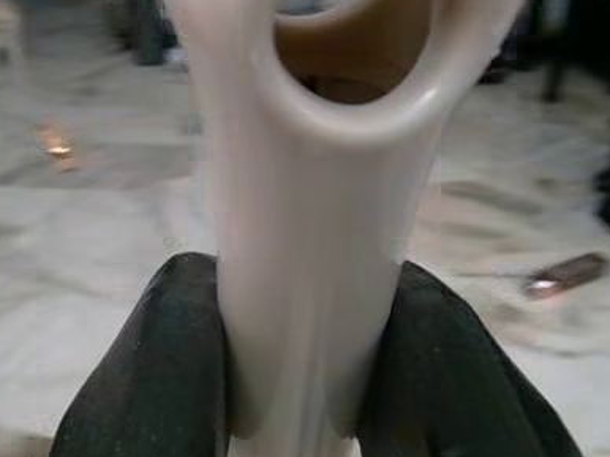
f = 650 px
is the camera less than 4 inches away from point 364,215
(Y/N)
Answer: Y
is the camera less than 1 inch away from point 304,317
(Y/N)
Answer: N
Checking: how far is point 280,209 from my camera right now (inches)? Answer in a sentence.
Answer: The z-distance from the camera to point 280,209 is 2.5 inches.
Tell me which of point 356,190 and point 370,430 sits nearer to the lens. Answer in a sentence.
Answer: Of point 356,190 and point 370,430, the one in front from the camera's view is point 356,190.
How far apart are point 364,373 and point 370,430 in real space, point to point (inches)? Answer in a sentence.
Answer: The distance of point 364,373 from point 370,430 is about 0.3 inches.
